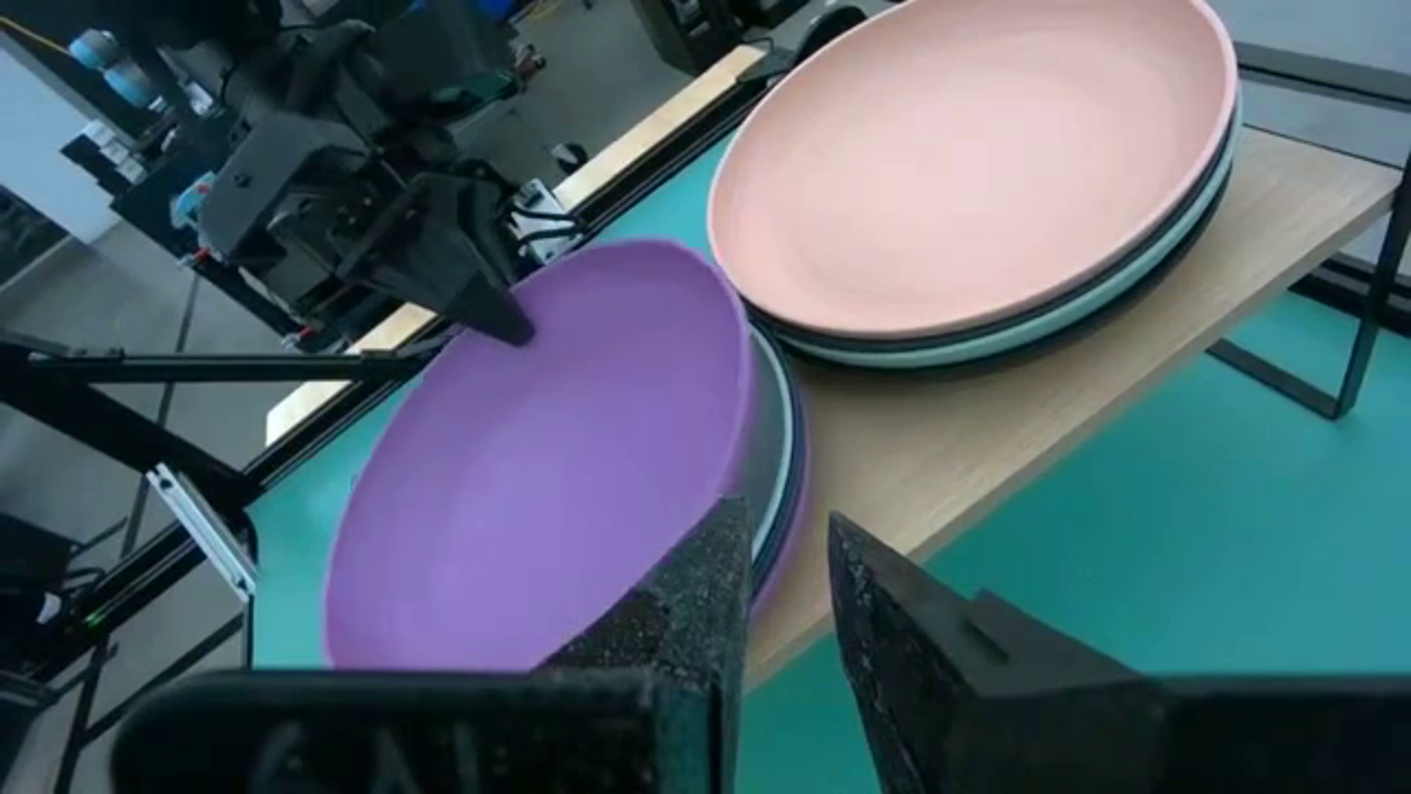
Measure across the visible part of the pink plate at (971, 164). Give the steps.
Real size ~ 18.7 cm
Edges: (713, 184), (1226, 184)
Size in the image = 1226 - 713 = 513 px
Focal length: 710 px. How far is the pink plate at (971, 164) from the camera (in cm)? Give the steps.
Distance from the camera = focal length * real size / size in the image = 710 * 18.7 / 513 = 25.9 cm
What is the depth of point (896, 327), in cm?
22.9
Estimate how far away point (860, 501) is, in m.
0.25
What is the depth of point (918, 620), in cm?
6.9
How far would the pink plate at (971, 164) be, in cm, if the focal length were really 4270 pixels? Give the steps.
Distance from the camera = focal length * real size / size in the image = 4270 * 18.7 / 513 = 155.7 cm
